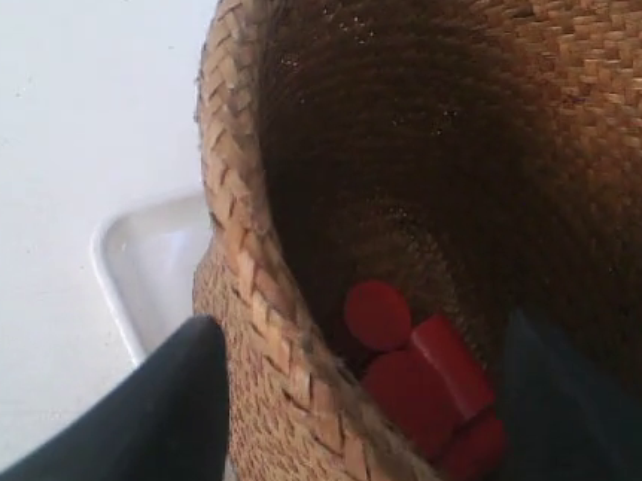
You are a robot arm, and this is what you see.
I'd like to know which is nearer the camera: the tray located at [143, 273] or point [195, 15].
The tray located at [143, 273]
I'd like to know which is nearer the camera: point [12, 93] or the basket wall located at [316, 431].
The basket wall located at [316, 431]
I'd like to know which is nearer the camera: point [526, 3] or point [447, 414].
Point [526, 3]
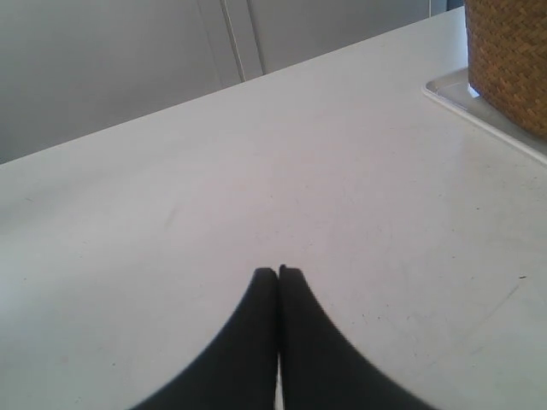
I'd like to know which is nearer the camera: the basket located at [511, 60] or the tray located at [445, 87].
The basket
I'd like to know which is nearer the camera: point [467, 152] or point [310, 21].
Point [467, 152]
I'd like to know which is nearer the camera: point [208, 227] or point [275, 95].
Point [208, 227]
